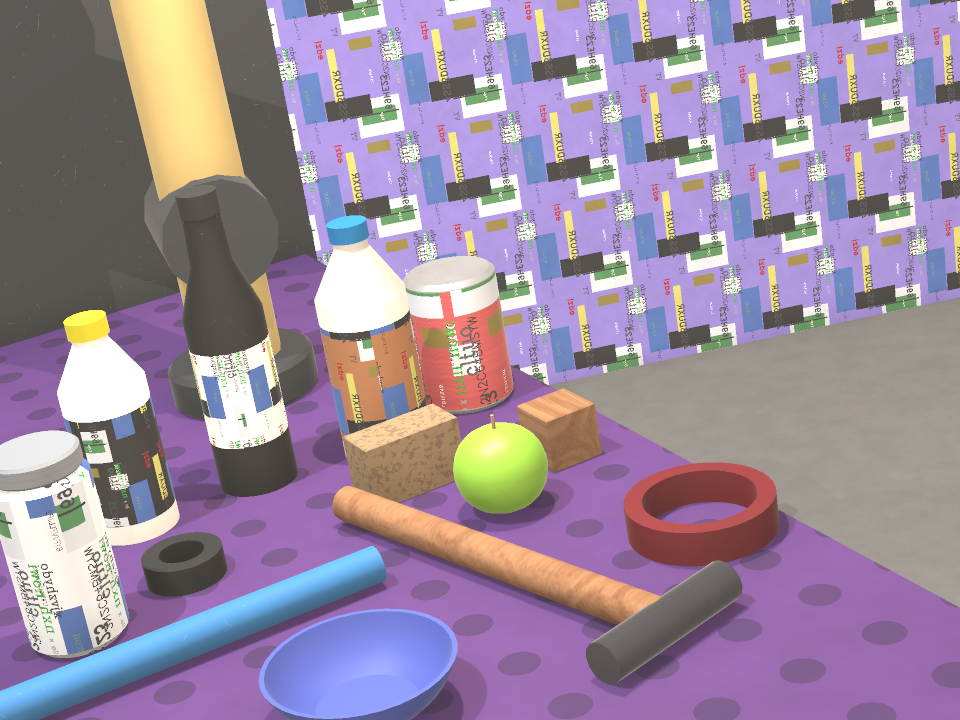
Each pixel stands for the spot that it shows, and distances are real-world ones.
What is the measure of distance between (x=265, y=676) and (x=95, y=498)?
187 millimetres

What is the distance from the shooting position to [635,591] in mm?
1056

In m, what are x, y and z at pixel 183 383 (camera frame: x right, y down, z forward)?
(-0.248, 0.020, 1.477)

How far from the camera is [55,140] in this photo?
171.1cm

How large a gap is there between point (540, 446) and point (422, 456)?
0.324ft

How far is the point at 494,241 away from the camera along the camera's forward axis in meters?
3.749

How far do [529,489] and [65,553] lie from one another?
0.312 m

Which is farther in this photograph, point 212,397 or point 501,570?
point 212,397

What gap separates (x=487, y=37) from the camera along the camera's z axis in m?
3.597

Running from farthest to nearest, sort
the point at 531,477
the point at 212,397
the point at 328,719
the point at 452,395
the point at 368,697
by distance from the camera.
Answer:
1. the point at 452,395
2. the point at 212,397
3. the point at 531,477
4. the point at 368,697
5. the point at 328,719

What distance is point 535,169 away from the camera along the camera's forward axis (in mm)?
3711

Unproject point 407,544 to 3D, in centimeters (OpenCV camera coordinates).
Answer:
(-4.9, 12.6, 120.3)

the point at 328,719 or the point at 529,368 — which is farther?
the point at 529,368

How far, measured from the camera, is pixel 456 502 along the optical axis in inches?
49.73

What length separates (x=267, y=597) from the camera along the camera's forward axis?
3.692 feet

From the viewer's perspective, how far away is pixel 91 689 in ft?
3.531

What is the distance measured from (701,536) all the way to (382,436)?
0.266m
